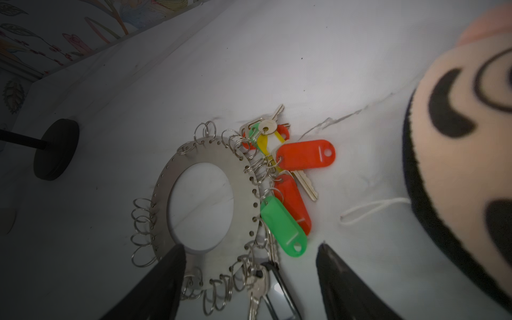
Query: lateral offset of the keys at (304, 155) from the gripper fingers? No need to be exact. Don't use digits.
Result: five centimetres to the right
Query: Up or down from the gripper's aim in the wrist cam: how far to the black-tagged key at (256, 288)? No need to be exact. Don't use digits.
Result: seven centimetres down
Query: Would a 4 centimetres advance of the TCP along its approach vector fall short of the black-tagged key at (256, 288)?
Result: no
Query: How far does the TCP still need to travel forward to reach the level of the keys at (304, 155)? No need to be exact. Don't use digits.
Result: seven centimetres
